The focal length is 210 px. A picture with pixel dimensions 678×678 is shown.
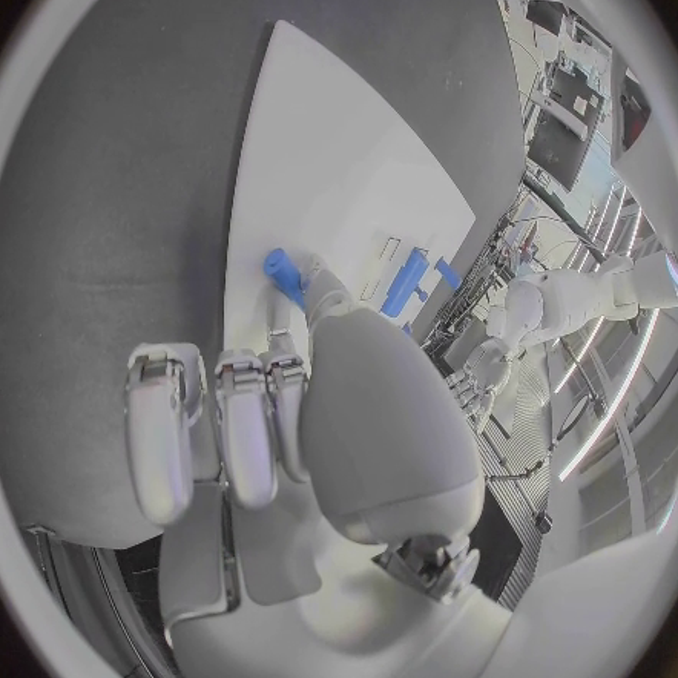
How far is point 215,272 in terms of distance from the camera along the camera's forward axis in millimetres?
103

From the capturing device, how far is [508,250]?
75.1cm

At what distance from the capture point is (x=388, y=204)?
0.154 m

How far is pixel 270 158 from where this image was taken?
0.082m

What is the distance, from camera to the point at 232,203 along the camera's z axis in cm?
8.7

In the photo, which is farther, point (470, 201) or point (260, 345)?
point (470, 201)

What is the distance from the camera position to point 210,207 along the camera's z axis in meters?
0.081

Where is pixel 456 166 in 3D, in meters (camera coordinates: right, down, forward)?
(0.133, -0.154, 0.179)

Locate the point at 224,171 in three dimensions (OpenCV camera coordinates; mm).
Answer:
(-53, -62, 74)

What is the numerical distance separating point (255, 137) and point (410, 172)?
12.8 centimetres

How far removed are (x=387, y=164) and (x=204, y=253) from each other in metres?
0.129

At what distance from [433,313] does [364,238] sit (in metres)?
0.503

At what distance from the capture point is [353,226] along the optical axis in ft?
0.477

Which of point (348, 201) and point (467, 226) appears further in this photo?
point (467, 226)

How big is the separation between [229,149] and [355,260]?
4.70 inches

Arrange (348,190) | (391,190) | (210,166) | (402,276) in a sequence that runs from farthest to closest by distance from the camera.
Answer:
1. (402,276)
2. (391,190)
3. (348,190)
4. (210,166)

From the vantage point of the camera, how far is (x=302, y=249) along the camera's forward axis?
0.428 ft

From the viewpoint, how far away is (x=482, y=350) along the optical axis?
1.205 feet

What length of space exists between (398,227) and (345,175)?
0.279ft

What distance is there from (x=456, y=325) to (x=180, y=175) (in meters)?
0.940

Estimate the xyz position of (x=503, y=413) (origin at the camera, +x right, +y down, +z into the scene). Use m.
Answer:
(0.636, 0.238, 0.637)

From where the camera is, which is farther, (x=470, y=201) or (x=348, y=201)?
(x=470, y=201)

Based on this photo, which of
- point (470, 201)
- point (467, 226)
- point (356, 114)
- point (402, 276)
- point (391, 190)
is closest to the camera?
point (356, 114)
